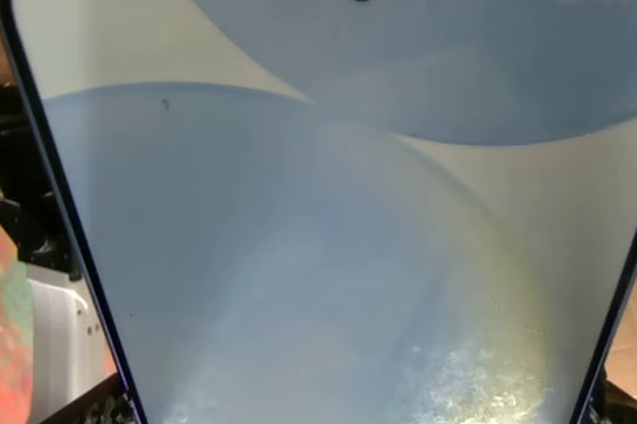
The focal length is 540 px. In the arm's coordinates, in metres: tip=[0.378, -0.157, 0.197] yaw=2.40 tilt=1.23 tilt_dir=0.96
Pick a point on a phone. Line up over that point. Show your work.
Phone: at (358, 111)
Where the gripper would land: (364, 401)
Gap right in the picture: about 0.015 m
Gap up in the picture: about 0.030 m
Picture right, in the arm's axes = (cos(yaw), sin(yaw)) = (cos(2.40), sin(2.40)) = (-0.737, 0.675)
Picture up, in the arm's axes = (-sin(yaw), cos(yaw)) = (-0.675, -0.737)
Move = gap right * picture right + gap up * picture up = 0.015 * (-0.737, 0.675) + 0.030 * (-0.675, -0.737) = (-0.031, -0.012) m
New position = tip + move = (0.378, -0.157) + (-0.031, -0.012) = (0.347, -0.169) m
Length of the move = sqrt((-0.031)^2 + (-0.012)^2) = 0.033 m
Already lined up (within 0.02 m)? 0.033 >= 0.02, so no
